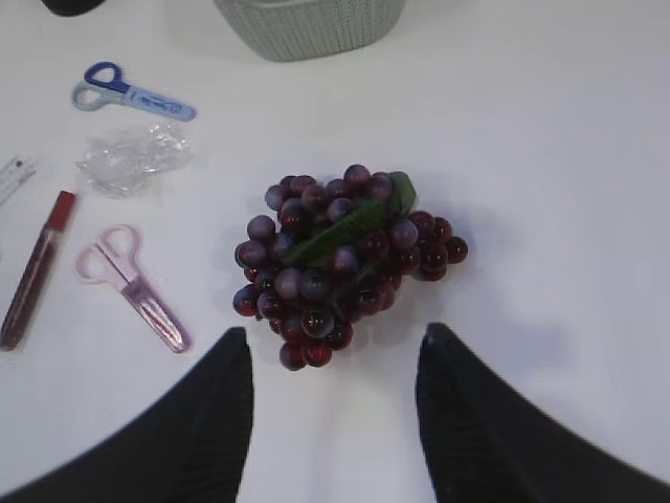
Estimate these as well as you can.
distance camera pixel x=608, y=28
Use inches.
15.6 in
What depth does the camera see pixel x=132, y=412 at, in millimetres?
355 mm
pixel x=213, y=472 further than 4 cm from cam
Yes
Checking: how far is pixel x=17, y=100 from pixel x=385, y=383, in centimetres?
42.3 cm
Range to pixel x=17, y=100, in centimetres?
48.1 cm
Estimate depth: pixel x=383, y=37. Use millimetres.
431 mm
